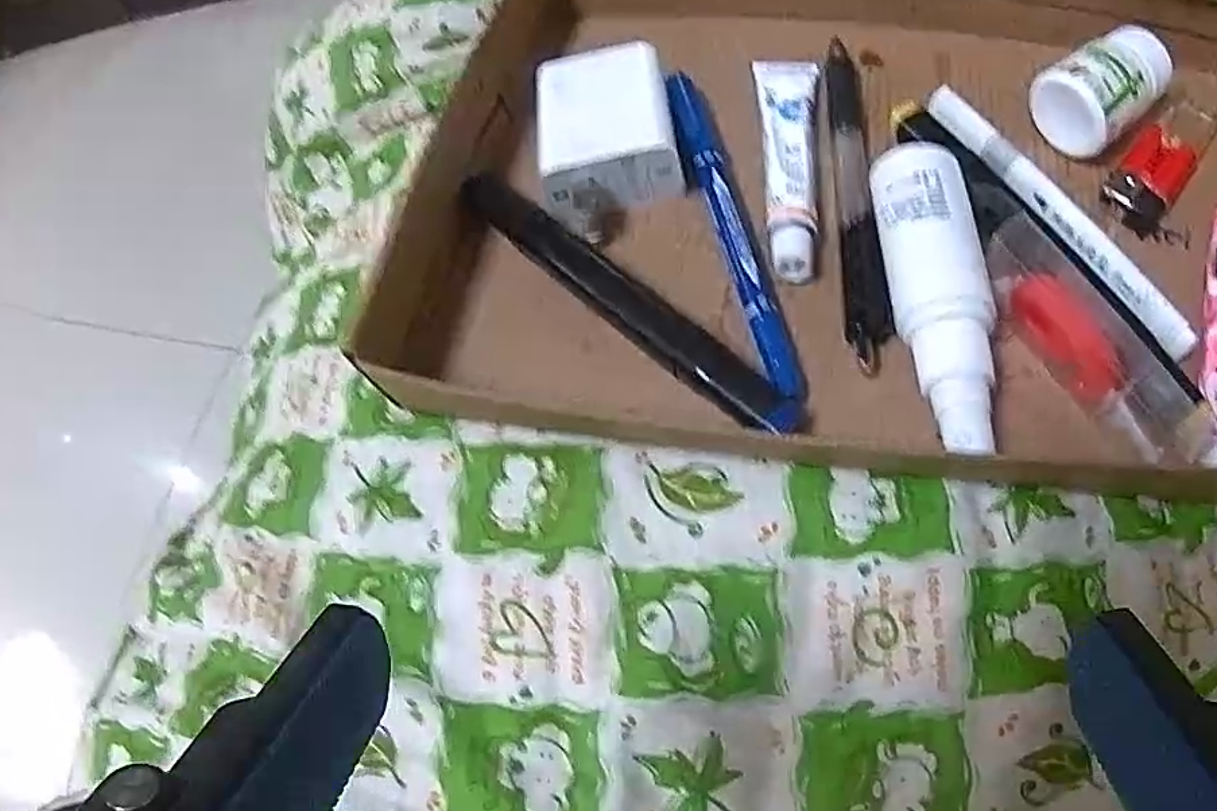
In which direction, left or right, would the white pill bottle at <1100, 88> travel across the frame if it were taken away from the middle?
right
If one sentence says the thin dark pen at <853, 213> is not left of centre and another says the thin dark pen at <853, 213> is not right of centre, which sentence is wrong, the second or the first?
the second
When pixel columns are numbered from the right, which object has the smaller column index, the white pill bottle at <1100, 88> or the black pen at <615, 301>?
the white pill bottle
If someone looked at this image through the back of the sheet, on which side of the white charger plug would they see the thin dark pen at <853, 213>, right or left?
left
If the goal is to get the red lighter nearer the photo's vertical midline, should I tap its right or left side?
right
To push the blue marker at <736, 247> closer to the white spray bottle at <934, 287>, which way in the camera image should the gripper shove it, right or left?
right
